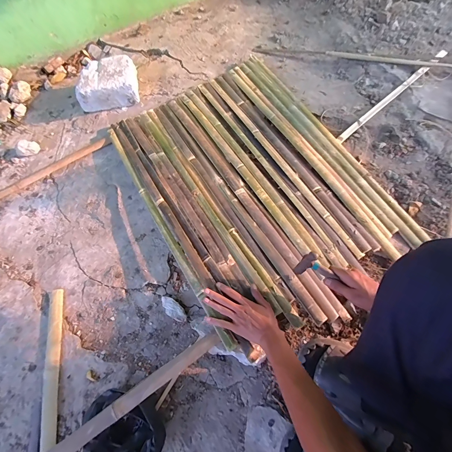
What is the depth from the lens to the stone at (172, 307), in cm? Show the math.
Edges: (161, 300), (186, 319)
True size across the line of sight ≈ 9.0 cm
Size in the image = √((186 - 161)² + (319 - 300)²) = 31 px
Focal length ≈ 260 px
Depth = focal length × true size / size in the image = 260 × 9.0 / 31 = 75.5 cm
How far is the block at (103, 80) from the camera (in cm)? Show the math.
Edges: (75, 88), (138, 88)
True size across the line of sight ≈ 26.0 cm
Size in the image = 138 - 75 = 63 px
Depth = focal length × true size / size in the image = 260 × 26.0 / 63 = 107.3 cm
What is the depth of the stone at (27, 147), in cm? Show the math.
Edges: (14, 148), (40, 148)
True size across the line of sight ≈ 9.9 cm
Size in the image = 40 - 14 = 26 px
Depth = focal length × true size / size in the image = 260 × 9.9 / 26 = 99.0 cm
